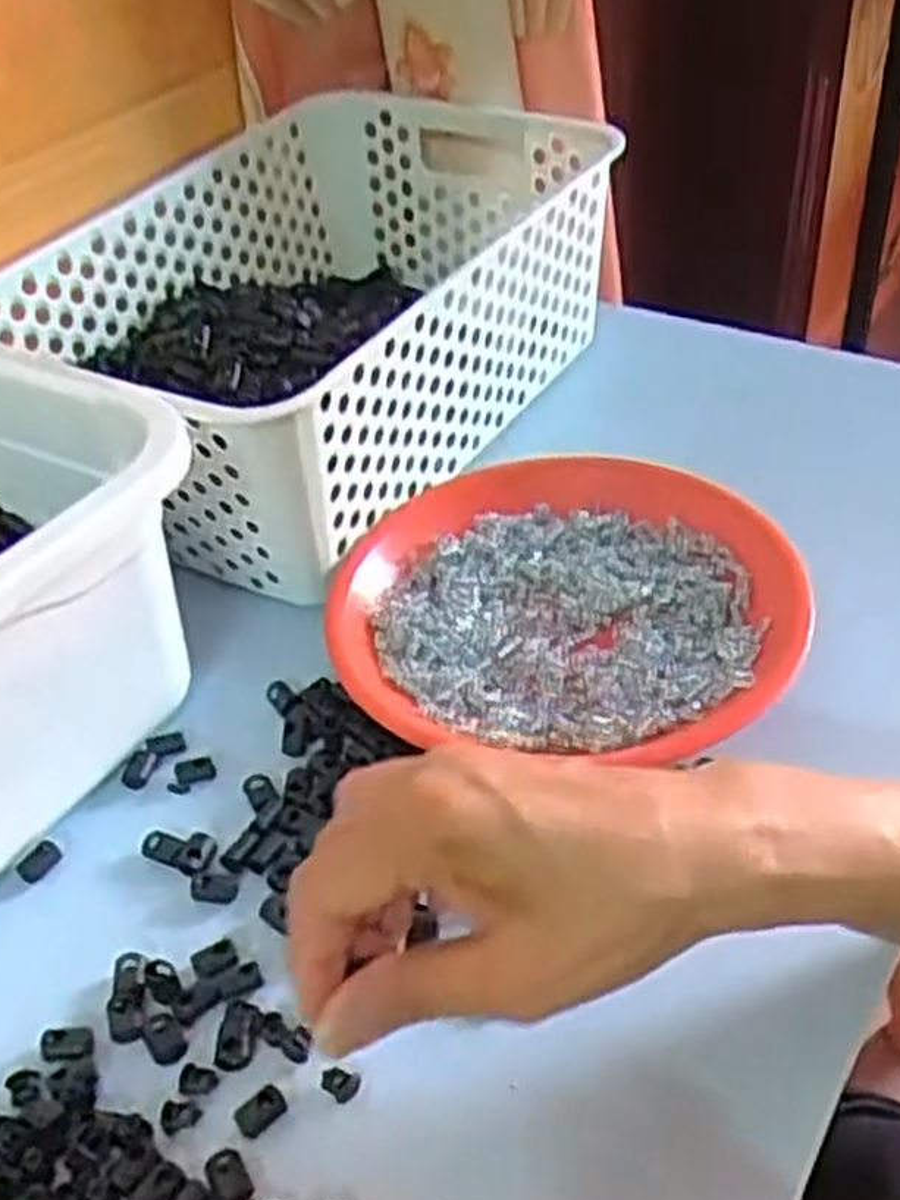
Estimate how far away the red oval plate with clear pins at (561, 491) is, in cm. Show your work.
Endpoints: (328, 590), (813, 628)
Physical span: about 21.1 cm
Apparent span = sqrt((813 - 328)^2 + (628 - 590)^2) = 486 px
Focal length: about 1160 px
Depth = focal length * physical span / apparent span = 1160 * 21.1 / 486 = 50.4 cm
